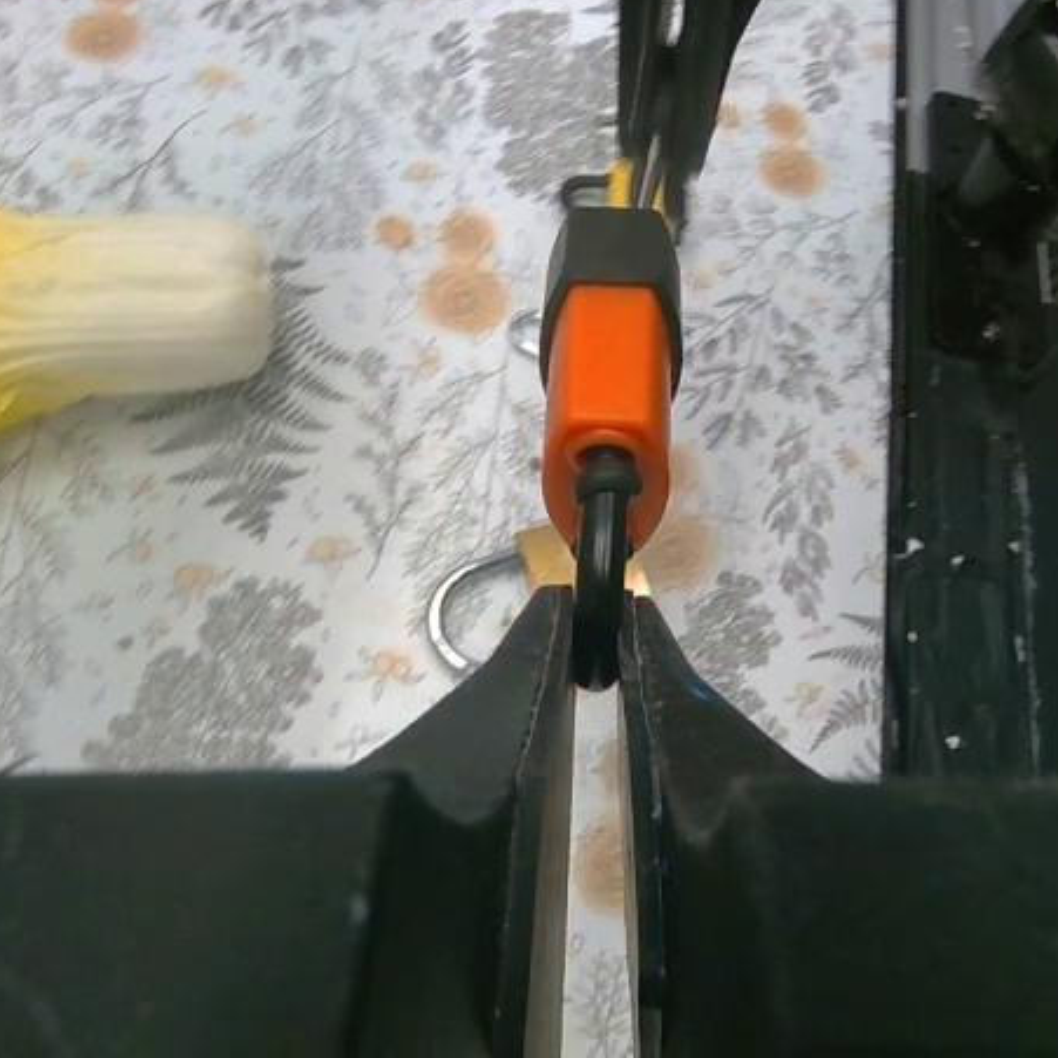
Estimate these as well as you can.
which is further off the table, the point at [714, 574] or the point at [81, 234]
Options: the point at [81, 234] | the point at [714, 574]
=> the point at [81, 234]
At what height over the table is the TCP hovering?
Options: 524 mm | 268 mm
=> 268 mm
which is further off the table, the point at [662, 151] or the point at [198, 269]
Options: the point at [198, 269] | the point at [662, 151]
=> the point at [662, 151]
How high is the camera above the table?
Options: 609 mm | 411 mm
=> 411 mm
